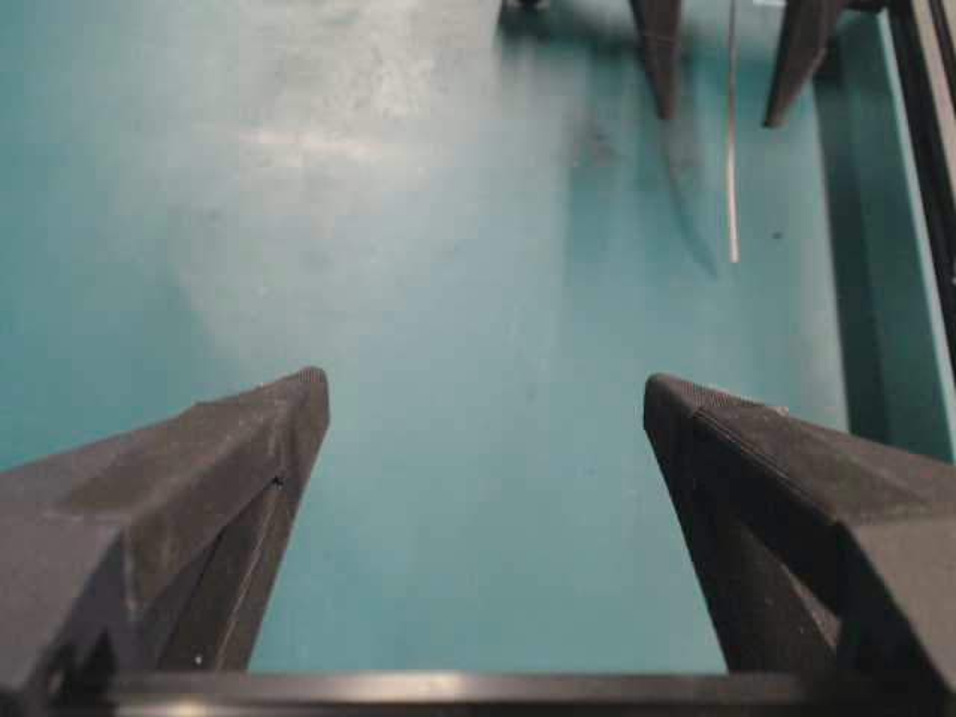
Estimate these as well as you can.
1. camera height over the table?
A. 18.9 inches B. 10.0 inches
B
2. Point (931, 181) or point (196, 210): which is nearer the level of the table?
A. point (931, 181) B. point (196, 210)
B
